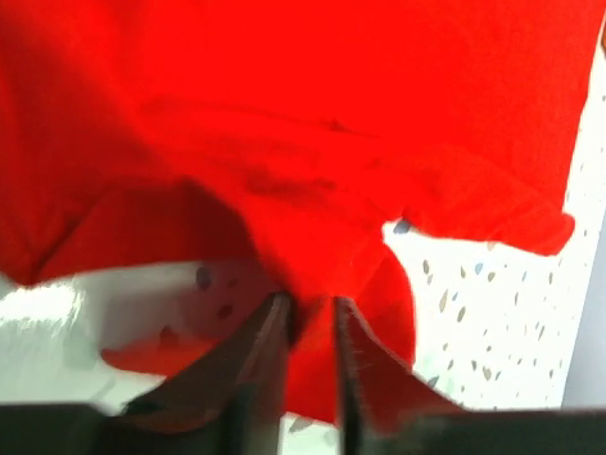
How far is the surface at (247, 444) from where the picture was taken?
About 0.073 m.
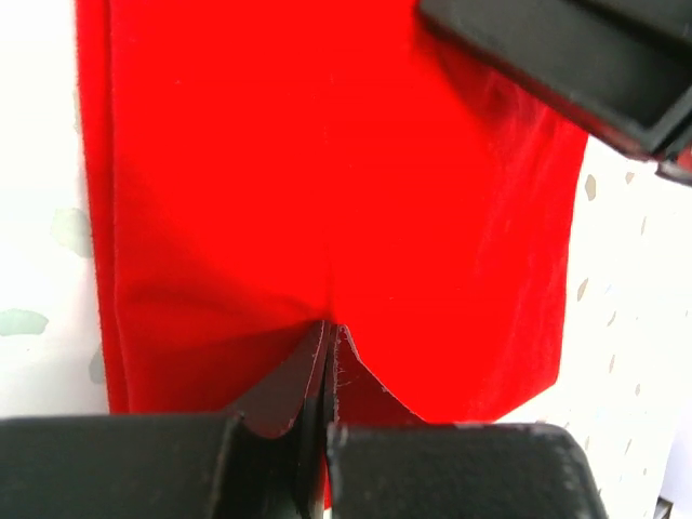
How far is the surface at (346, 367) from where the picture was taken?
About 0.102 m.
